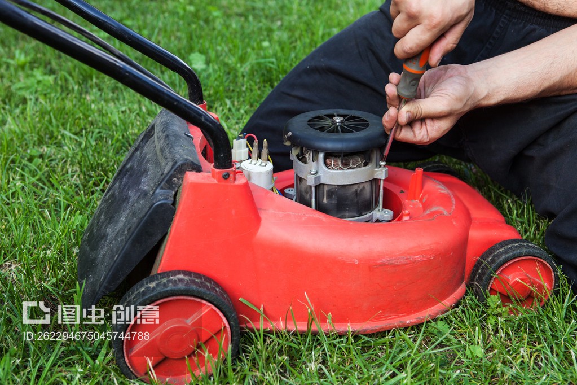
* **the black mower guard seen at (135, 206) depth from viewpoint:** 109 centimetres
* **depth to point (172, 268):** 106 centimetres
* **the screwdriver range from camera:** 114 centimetres
